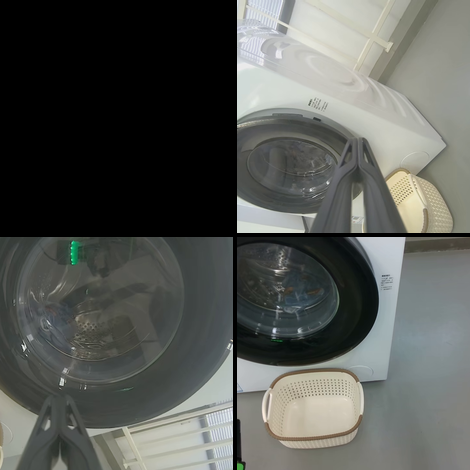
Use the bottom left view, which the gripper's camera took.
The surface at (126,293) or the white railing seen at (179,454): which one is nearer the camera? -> surface at (126,293)
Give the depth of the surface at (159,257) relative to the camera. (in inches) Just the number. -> 14.7
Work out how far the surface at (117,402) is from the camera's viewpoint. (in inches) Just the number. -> 17.3
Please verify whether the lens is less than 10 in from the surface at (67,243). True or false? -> False
